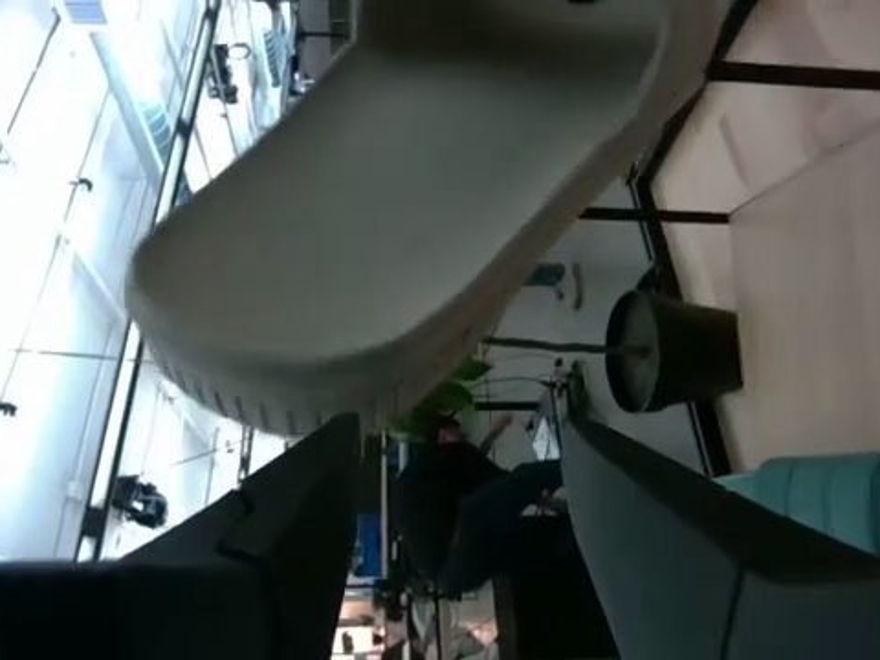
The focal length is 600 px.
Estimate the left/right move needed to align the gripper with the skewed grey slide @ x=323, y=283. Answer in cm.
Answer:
left 3.2
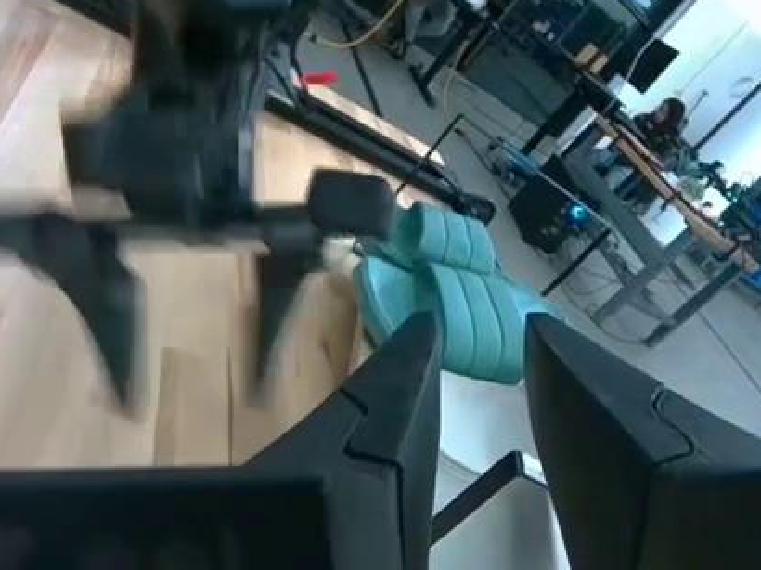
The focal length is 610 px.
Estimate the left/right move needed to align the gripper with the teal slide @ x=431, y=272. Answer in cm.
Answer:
left 1.7
